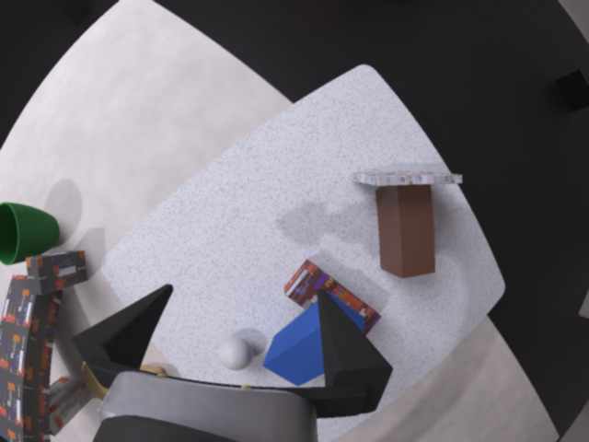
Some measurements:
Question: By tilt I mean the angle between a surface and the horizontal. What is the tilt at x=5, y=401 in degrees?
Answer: 36

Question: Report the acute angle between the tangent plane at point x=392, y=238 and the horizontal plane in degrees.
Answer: 90

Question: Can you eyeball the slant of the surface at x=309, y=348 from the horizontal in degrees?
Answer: 29

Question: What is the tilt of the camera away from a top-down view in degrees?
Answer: 4

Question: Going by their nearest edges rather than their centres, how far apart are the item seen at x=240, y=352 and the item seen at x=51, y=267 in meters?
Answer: 0.203

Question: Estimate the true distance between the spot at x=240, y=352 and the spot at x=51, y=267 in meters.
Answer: 0.240

